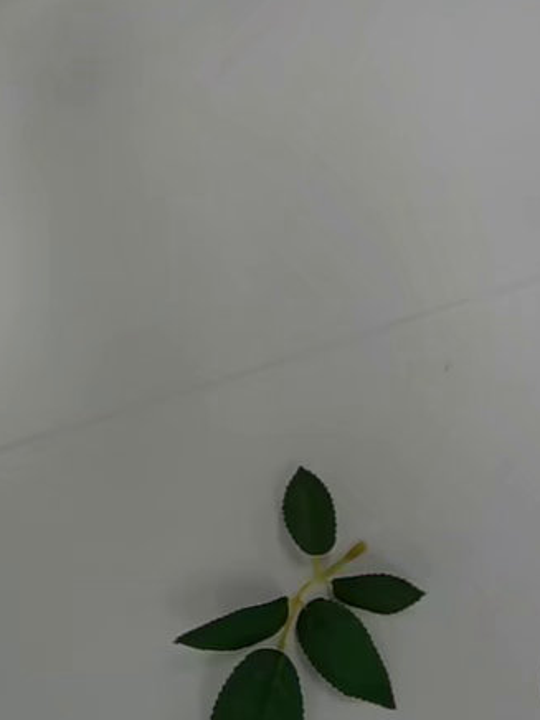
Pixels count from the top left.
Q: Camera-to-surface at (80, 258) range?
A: 0.474 meters
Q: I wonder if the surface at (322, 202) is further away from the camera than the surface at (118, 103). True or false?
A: false
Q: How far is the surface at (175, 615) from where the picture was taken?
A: 0.363 meters
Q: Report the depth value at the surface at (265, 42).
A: 0.527 meters
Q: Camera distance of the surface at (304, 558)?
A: 0.361 meters
